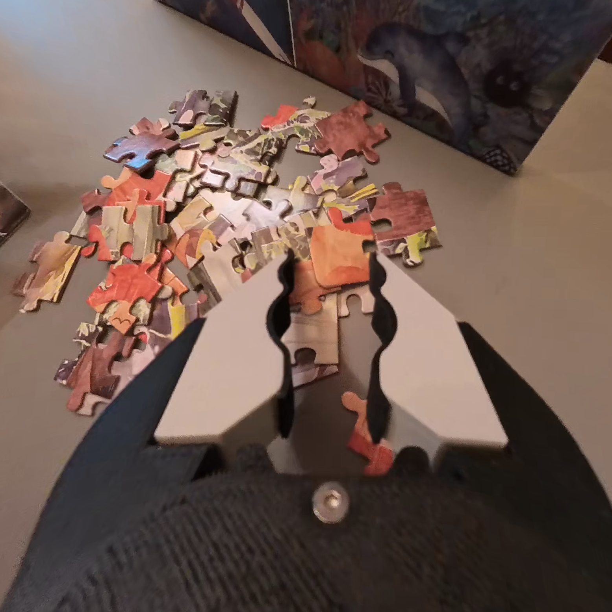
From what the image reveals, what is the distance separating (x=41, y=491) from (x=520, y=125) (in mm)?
275

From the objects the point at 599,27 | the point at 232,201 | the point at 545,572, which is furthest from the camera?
the point at 232,201

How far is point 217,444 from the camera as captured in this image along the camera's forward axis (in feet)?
0.218

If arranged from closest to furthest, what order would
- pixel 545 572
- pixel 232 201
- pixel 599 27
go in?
pixel 545 572 → pixel 599 27 → pixel 232 201

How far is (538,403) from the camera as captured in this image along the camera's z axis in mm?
67

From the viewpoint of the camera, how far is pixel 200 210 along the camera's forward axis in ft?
0.596

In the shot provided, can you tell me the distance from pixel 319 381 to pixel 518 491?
10.0 cm

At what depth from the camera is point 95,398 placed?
168 mm

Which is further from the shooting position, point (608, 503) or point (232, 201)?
point (232, 201)

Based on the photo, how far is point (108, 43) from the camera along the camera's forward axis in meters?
0.237

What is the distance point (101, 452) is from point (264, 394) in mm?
31

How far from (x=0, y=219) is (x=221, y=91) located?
15.9 cm

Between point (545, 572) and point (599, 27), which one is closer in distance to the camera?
point (545, 572)

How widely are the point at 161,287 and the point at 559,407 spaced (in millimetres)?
192

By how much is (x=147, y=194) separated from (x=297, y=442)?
0.156 metres

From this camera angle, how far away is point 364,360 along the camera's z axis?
5.81 inches

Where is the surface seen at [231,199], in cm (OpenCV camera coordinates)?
(-4.2, -6.2, 18.2)

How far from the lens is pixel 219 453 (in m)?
0.067

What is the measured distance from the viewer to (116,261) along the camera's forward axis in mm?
187

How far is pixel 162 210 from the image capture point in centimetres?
18.2

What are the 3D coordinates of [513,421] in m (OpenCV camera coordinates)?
(0.043, 0.024, 0.064)

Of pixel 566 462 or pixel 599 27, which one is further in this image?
pixel 599 27

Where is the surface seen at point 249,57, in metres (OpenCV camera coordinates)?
(-0.038, -0.171, 0.208)
